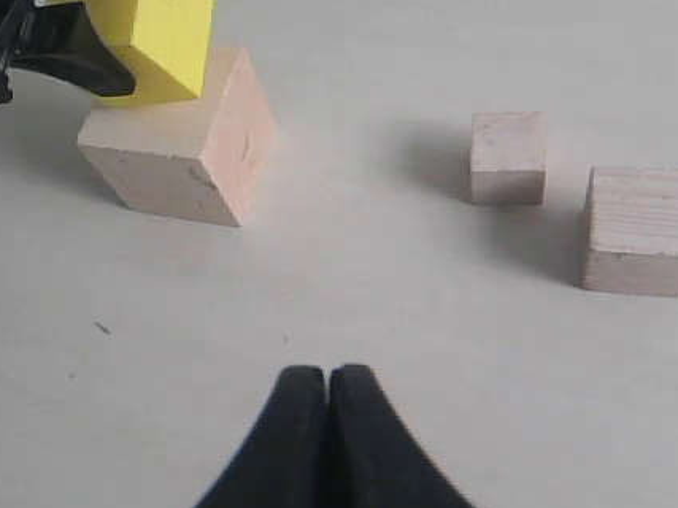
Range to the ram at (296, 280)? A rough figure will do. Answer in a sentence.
I'd need a view that shows the ram, and this one doesn't.
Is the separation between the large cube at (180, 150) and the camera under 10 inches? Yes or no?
No.
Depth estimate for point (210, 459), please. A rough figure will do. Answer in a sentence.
I'd say 17 inches.
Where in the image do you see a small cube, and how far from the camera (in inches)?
(507, 156), 17 inches
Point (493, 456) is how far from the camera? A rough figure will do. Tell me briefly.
Estimated at 16 inches.
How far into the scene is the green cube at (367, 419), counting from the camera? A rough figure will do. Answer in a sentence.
There isn't a green cube in this view.
